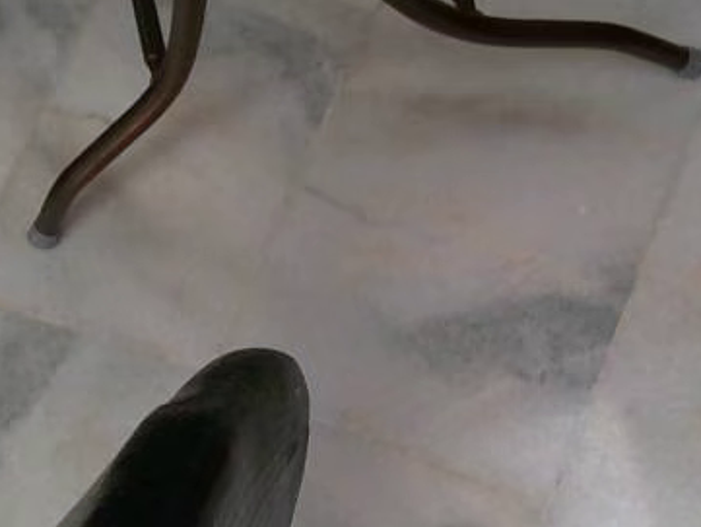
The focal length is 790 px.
Q: how far the marble floor at (x=546, y=282) from the spot at (x=348, y=242)
(in millimeters) No need to be exact. Return JSON.
A: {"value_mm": 184}
Q: Does the spot at (x=94, y=236) or the spot at (x=597, y=218) sit farther from the camera? Return JSON.
A: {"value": "spot at (x=94, y=236)"}
Q: From the camera, how far is the marble floor at (x=546, y=282) in millimeters? No need to be exact. Return JSON.
A: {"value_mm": 680}
Q: Give the depth of the spot at (x=76, y=72) relative to the camera. (in millimeters) No need to be exact. Return JSON.
A: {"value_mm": 868}
Q: Which object lies further away from the lens, the spot at (x=259, y=393) or the spot at (x=33, y=426)? Return JSON.
A: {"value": "spot at (x=33, y=426)"}
